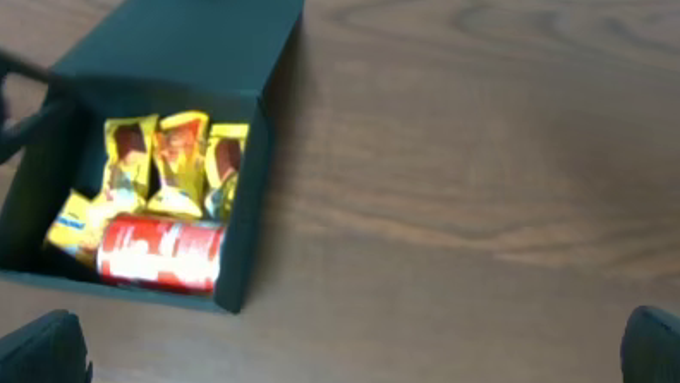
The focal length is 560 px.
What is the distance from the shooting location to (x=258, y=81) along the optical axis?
49.8cm

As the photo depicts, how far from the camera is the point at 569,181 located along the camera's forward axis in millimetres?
533

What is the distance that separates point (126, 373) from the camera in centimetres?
49.2

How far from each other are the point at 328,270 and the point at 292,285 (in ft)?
0.12

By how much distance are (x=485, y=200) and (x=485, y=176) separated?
0.98 inches

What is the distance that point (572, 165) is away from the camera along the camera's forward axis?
0.54 meters

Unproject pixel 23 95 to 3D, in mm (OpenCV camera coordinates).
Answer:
(-340, -103, 591)

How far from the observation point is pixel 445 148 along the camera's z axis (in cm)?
54.9

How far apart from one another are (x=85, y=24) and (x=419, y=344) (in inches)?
19.61

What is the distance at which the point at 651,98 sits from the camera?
0.56 metres

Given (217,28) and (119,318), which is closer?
(119,318)

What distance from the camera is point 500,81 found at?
0.57m

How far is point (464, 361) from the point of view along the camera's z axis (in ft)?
1.58

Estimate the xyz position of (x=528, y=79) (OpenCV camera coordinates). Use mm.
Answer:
(196, -117, 572)

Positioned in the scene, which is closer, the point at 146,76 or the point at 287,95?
the point at 146,76

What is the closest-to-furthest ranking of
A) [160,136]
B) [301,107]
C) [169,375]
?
1. [169,375]
2. [160,136]
3. [301,107]

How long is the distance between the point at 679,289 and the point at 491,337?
0.569 ft

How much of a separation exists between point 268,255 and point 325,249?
52mm

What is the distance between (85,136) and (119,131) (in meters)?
0.06

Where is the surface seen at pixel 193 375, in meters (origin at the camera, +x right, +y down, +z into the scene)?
(-0.125, 0.156, 0.489)

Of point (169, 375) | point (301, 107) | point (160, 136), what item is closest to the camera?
point (169, 375)

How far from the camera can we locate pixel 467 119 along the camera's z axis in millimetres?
559

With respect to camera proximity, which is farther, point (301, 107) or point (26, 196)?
point (301, 107)
